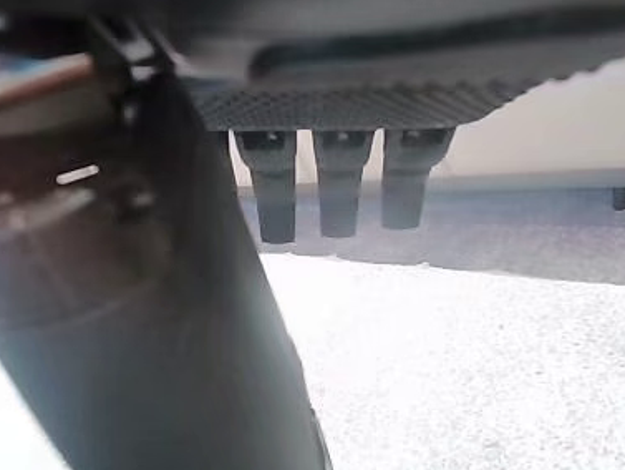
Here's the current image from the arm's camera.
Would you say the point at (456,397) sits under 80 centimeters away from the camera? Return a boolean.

true

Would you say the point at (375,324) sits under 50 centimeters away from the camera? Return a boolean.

false

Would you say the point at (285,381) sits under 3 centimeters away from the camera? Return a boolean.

false

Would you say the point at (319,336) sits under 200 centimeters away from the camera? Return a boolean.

true

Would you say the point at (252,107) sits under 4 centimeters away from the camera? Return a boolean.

false

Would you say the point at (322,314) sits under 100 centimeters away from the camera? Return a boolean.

true

